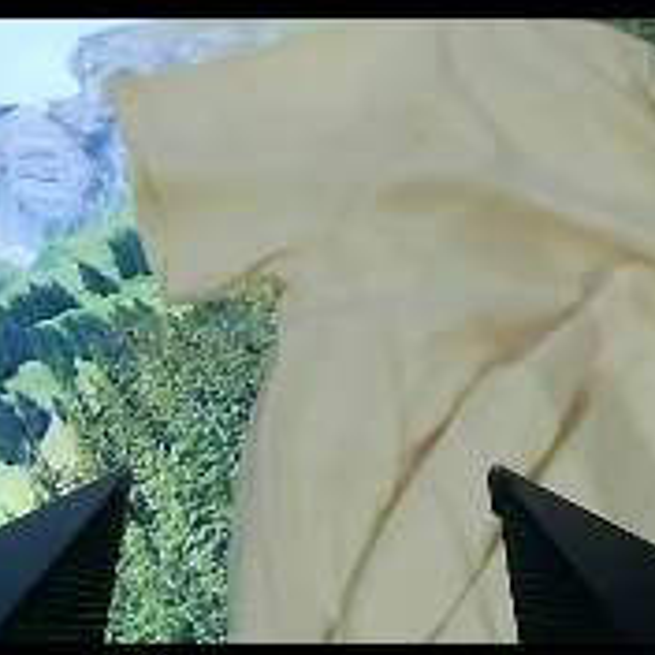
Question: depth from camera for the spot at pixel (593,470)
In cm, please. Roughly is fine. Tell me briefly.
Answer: 50 cm, roughly.

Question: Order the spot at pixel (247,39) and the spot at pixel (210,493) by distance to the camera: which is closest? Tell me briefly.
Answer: The spot at pixel (210,493), by the look of it.

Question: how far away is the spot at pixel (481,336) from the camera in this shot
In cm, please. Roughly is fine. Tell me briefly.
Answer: Its depth is about 53 cm.

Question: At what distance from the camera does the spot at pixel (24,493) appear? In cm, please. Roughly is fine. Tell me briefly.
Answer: Its depth is about 49 cm.

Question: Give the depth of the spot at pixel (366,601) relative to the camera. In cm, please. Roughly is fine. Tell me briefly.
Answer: Depth: 46 cm.

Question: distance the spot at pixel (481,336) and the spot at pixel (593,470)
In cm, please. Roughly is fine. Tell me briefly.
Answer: That's roughly 10 cm.

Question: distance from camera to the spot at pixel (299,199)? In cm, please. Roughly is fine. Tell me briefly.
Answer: Maybe 57 cm.

